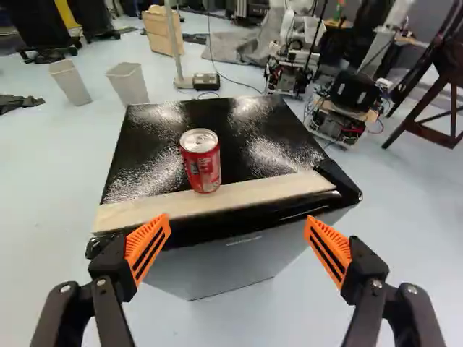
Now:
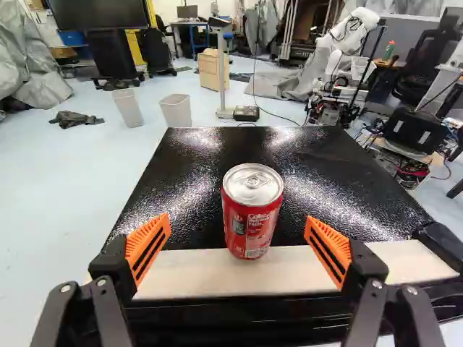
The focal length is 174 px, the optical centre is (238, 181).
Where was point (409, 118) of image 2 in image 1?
[349, 81]
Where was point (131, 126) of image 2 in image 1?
[77, 105]
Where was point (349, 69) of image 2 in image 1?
[302, 31]
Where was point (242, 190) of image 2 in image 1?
[193, 144]
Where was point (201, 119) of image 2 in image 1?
[158, 91]
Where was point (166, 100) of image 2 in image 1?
[114, 70]
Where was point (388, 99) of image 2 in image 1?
[340, 61]
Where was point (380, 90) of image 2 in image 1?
[332, 53]
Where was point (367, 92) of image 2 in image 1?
[318, 55]
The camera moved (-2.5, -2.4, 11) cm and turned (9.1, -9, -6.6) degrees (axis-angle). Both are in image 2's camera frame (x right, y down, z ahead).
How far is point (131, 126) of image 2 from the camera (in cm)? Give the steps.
Match in image 1: (77, 105)
Lens distortion: small
With the camera's turn undone = (77, 105) rotated by (-9.1, 9, 6.6) degrees = (135, 129)
Shift in x = 135 - 131 = 4 px, too small to triangulate
Depth by eye ≈ 219.4 cm
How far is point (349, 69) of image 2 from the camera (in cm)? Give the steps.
Match in image 1: (302, 31)
Lens distortion: small
With the camera's turn undone = (302, 31) rotated by (-9.1, 9, 6.6) degrees = (341, 74)
Shift in x = 341 - 349 = -8 px, too small to triangulate
Depth by eye ≈ 202.1 cm
